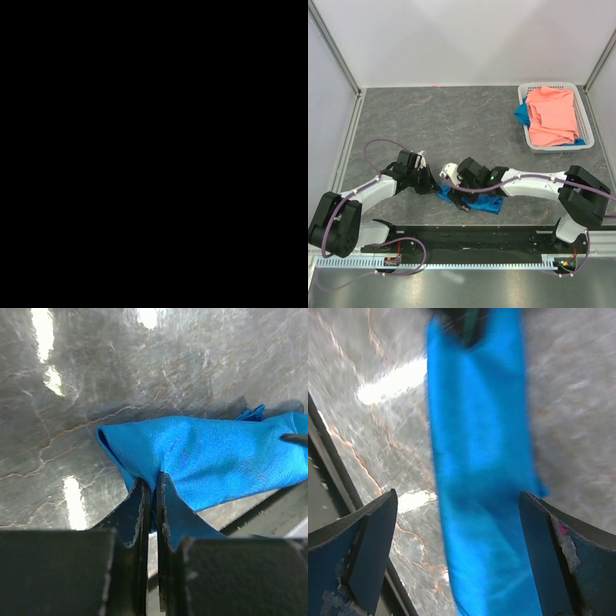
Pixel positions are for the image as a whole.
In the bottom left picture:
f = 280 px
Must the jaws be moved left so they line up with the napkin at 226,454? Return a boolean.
false
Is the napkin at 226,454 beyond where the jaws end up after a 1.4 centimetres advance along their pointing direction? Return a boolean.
true
